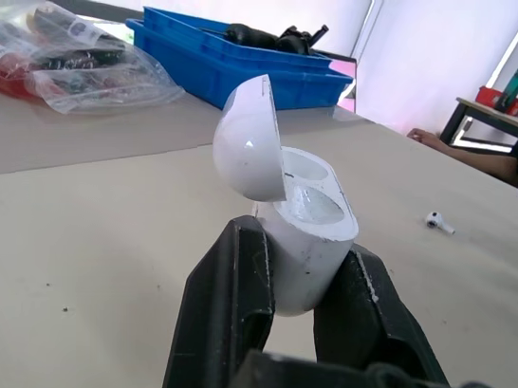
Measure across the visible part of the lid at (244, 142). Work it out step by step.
Physical size: about 1.3 cm
Opposite edges: (212, 148), (278, 137)
Size in the image = sqrt((278 - 212)^2 + (148 - 137)^2) = 67 px
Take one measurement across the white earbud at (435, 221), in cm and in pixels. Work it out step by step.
Physical size: about 2.6 cm
Opposite edges: (428, 214), (446, 232)
Size in the image = sqrt((446 - 428)^2 + (232 - 214)^2) = 25 px
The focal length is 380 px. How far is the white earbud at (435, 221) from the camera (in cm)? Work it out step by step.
Depth = focal length * physical size / size in the image = 380 * 2.6 / 25 = 39.5 cm
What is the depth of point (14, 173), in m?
0.251
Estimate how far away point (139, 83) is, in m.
0.404
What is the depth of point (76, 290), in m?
0.185
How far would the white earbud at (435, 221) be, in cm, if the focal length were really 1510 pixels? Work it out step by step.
Depth = focal length * physical size / size in the image = 1510 * 2.6 / 25 = 157.0 cm
